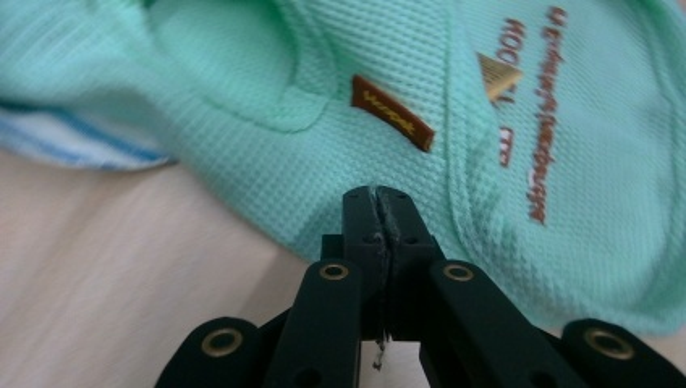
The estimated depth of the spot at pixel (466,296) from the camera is 2.4 inches.
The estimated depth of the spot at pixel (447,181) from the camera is 3.8 inches.
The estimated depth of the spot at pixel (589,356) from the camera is 2.0 inches.
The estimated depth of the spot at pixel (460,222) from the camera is 3.8 inches.
